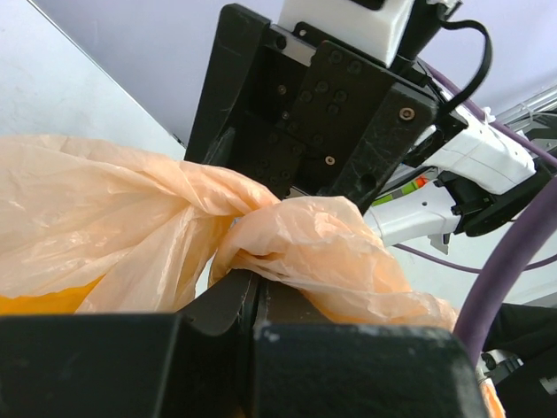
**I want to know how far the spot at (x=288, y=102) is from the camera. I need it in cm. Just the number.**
18.1

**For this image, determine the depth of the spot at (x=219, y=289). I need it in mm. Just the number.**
95

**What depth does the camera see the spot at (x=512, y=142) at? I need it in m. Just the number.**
0.406

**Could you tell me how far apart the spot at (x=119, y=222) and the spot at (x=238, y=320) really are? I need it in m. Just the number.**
0.073

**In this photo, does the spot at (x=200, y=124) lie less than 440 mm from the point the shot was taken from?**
Yes

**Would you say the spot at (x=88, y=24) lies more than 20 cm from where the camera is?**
Yes

